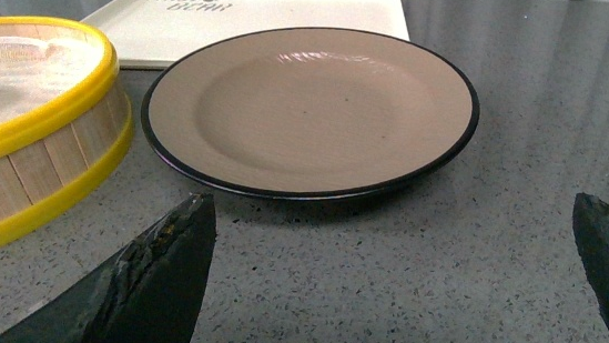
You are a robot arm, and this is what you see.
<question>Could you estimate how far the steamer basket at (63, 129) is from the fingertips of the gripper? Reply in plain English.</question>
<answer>It's 9.0 inches.</answer>
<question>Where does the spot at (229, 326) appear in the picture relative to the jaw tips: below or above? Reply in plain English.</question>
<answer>The spot at (229, 326) appears below the jaw tips in the picture.</answer>
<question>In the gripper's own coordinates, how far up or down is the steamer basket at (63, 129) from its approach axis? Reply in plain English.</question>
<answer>Shift 2.7 inches down.</answer>
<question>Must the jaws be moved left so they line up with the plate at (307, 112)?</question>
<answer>Yes.</answer>
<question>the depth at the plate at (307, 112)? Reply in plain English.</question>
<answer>About 13.2 inches.</answer>
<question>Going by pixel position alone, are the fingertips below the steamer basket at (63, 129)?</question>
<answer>Yes.</answer>
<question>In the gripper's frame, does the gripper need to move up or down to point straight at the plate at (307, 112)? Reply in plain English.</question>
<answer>It's down in the gripper's frame.</answer>
